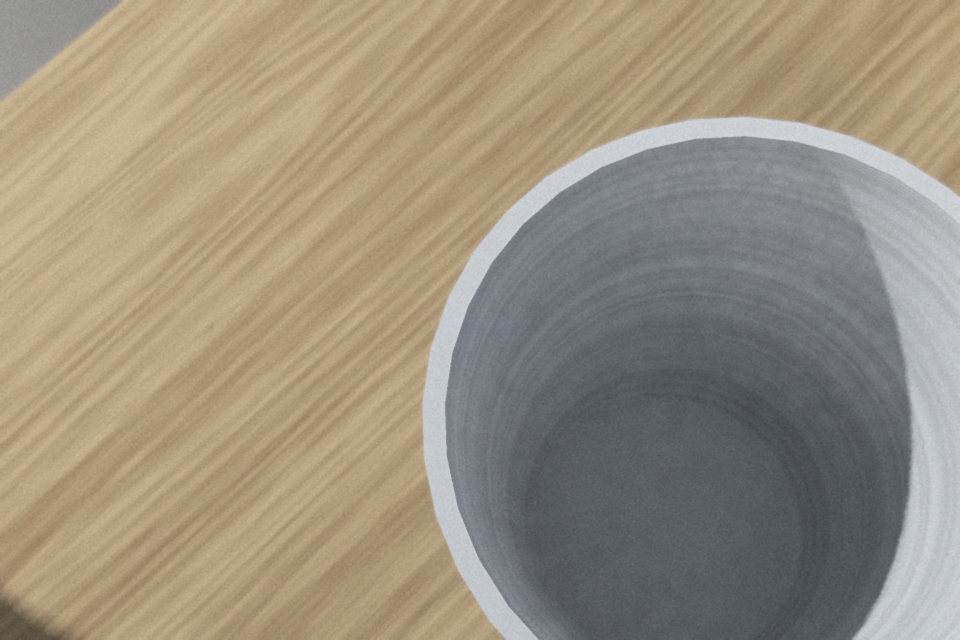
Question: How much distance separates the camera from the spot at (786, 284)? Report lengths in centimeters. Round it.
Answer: about 22 cm

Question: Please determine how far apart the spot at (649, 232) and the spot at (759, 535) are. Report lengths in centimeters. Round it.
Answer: about 9 cm

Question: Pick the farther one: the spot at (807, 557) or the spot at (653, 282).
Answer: the spot at (807, 557)

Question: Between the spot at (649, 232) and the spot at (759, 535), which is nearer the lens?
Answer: the spot at (649, 232)

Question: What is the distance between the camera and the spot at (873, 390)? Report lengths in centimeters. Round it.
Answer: about 22 cm

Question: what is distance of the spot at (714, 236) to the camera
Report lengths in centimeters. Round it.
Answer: about 21 cm

